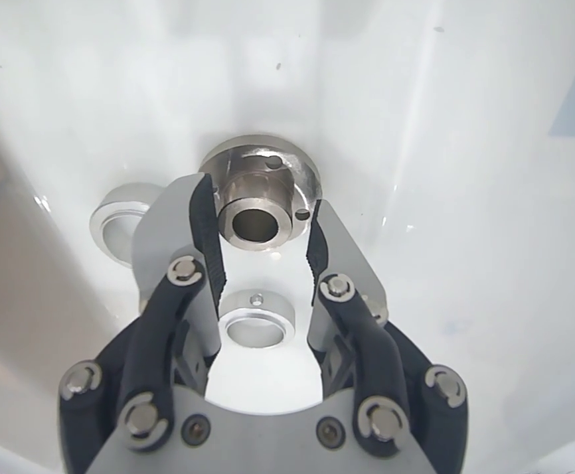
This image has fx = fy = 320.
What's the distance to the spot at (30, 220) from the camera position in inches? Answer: approx. 5.8 inches
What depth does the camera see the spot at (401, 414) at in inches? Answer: approx. 2.6 inches
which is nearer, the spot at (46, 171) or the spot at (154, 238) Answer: the spot at (154, 238)
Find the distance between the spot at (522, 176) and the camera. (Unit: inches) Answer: approx. 5.5 inches
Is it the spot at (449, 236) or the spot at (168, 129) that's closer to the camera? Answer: the spot at (168, 129)
